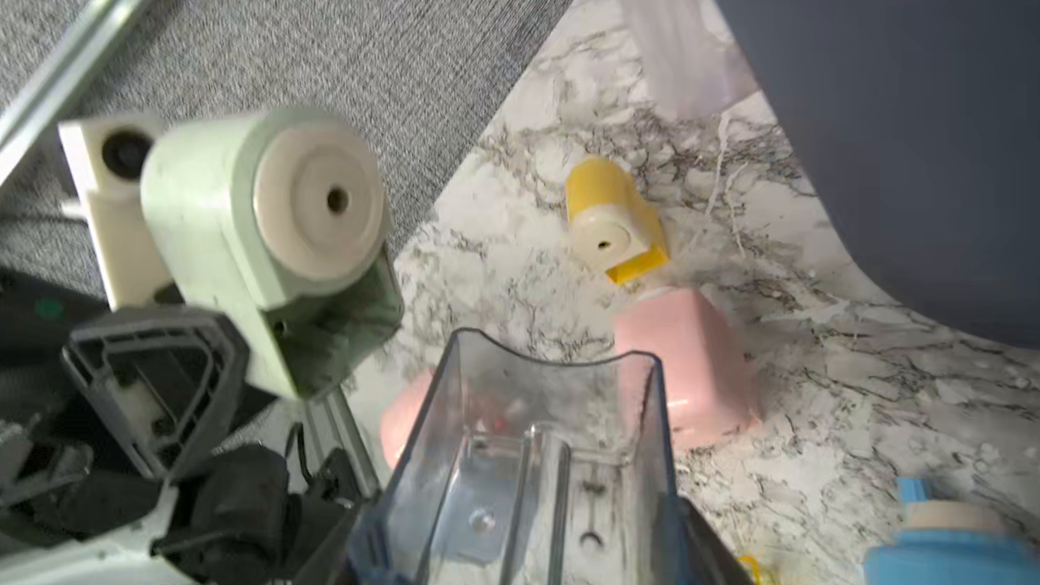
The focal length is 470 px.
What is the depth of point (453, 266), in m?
0.573
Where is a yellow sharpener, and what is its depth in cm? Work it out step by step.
Position in the image: (614, 220)
Edges: (570, 171), (646, 272)
Span in pixels = sqrt((646 - 570)^2 + (272 - 171)^2) = 126 px
Physical span ≈ 9.4 cm
Distance = focal length * physical span / span in pixels = 470 * 9.4 / 126 = 35.1 cm
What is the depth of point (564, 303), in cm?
42.4
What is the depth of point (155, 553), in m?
0.311
